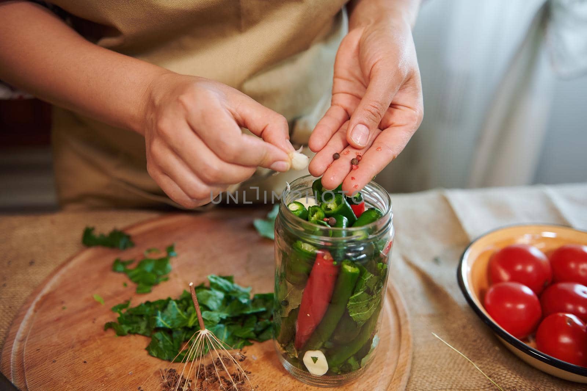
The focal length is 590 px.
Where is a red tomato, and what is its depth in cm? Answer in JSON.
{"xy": [521, 267], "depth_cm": 48.8}
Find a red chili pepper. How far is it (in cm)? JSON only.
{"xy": [316, 297], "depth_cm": 38.7}
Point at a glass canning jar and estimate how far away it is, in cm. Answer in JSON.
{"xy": [330, 288], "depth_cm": 38.3}
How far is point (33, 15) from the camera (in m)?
0.456
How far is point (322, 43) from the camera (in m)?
0.551
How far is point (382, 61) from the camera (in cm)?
43.1
